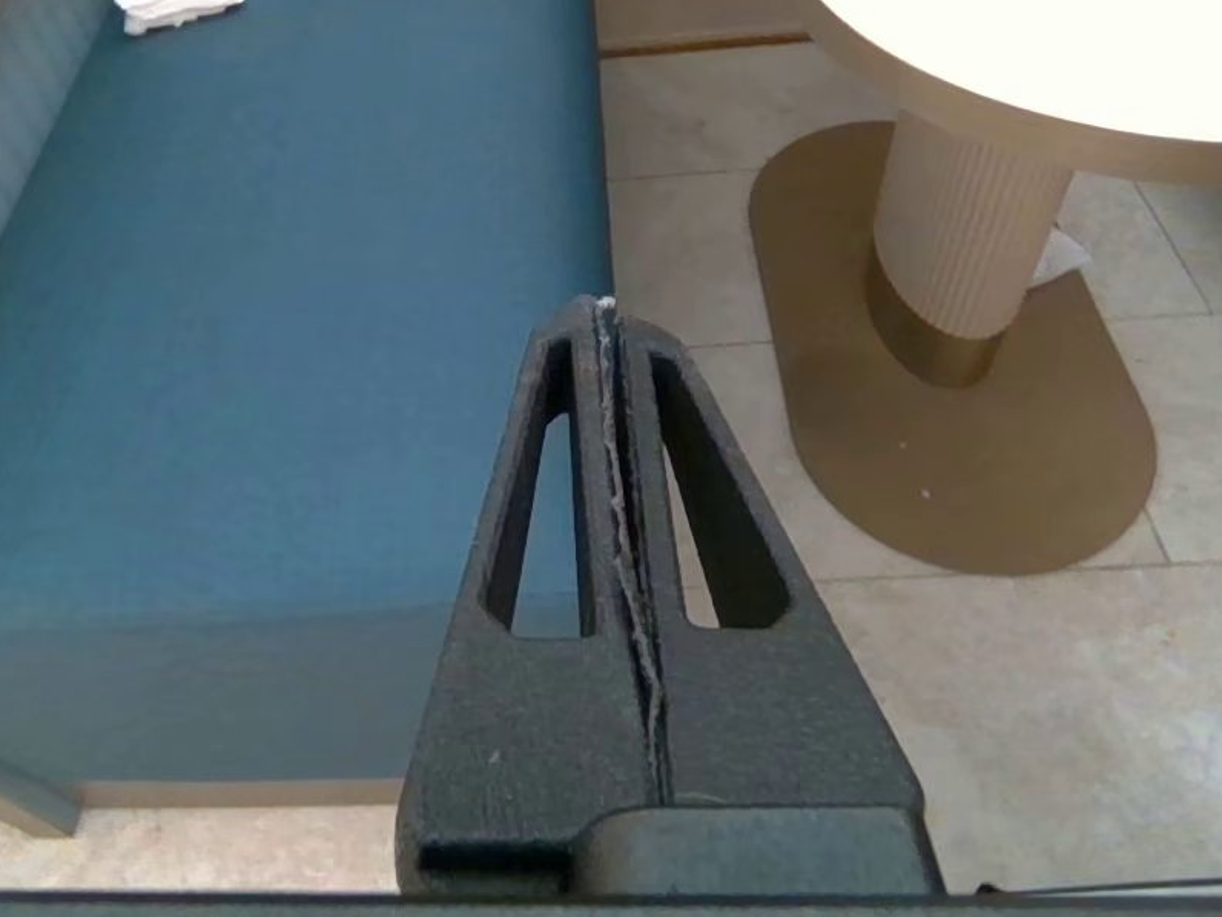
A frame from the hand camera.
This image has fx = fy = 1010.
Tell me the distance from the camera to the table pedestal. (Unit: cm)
113.3
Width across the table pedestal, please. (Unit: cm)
39.9
